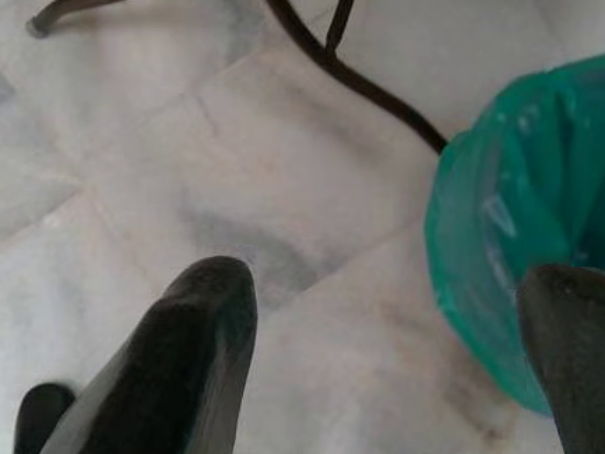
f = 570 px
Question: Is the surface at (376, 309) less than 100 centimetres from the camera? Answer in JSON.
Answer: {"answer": true}

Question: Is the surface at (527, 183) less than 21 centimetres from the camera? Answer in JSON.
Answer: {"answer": false}

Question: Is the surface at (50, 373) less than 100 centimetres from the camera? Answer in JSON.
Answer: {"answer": true}

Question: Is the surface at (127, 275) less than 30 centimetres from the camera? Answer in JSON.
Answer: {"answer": false}

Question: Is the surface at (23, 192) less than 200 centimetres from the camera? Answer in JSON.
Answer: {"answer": true}

